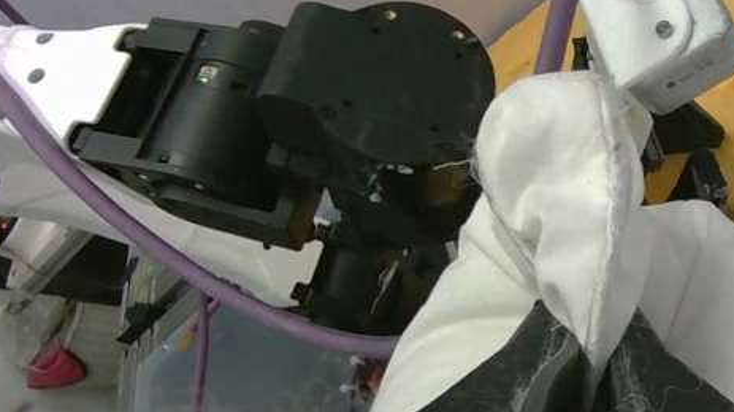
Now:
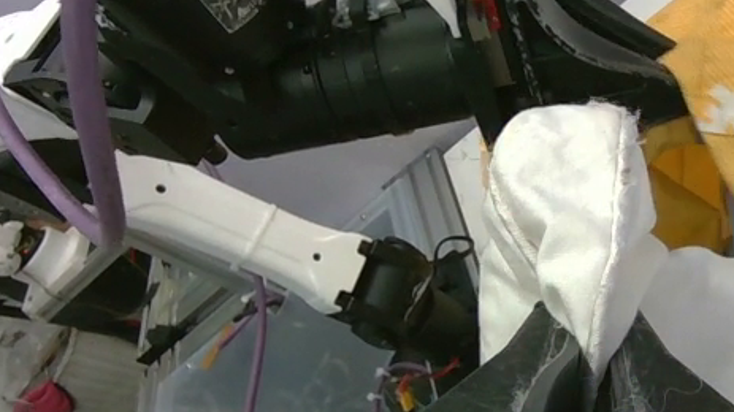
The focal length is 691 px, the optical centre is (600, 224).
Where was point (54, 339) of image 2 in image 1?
[61, 307]
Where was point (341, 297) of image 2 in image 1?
[298, 290]
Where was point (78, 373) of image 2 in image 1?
[88, 339]
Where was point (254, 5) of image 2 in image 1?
moved
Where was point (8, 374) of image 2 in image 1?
[18, 342]
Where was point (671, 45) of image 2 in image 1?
moved
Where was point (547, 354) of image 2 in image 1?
on the gripper
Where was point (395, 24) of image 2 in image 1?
moved
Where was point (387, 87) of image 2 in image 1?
moved
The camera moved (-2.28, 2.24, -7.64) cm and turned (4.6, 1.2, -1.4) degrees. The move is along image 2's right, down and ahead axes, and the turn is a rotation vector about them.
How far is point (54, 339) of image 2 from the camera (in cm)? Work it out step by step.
Match in image 1: (61, 307)
Lens distortion: too large to triangulate
Depth ≈ 233.0 cm
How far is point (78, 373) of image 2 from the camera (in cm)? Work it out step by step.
Match in image 1: (88, 339)
Lens distortion: too large to triangulate
Depth ≈ 233.6 cm
